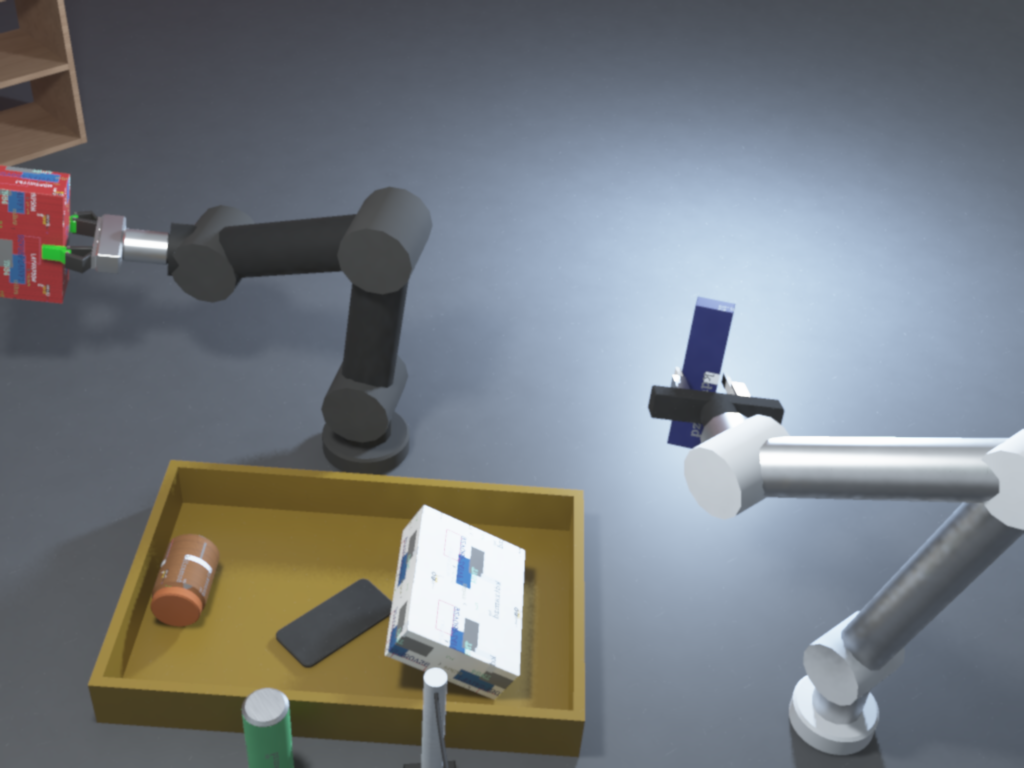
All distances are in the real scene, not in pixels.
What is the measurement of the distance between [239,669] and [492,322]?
849 millimetres

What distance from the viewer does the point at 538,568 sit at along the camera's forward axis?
1.81 metres

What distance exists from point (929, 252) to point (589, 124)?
80.9cm

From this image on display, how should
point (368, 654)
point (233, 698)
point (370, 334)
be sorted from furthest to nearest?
point (370, 334)
point (368, 654)
point (233, 698)

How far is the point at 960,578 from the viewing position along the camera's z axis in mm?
1341

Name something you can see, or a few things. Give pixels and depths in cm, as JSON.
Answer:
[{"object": "jar", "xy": [184, 580], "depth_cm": 165.8}, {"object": "can", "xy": [267, 729], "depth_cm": 142.9}]

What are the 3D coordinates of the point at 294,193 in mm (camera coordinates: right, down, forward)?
(-440, -386, 2557)

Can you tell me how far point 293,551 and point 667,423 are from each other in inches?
25.74

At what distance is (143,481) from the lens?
74.66 inches

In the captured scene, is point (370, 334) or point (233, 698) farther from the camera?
point (370, 334)

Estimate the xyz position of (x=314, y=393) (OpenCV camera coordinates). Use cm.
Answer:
(-32.5, 1.6, 207.9)

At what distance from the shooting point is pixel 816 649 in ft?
5.04

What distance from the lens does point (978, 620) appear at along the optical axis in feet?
5.86

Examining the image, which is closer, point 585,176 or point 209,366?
point 209,366

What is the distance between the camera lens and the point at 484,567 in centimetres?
169.3

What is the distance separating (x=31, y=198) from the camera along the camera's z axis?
69.82 inches

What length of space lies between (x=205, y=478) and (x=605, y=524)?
23.28 inches

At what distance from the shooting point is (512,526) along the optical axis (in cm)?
186.7
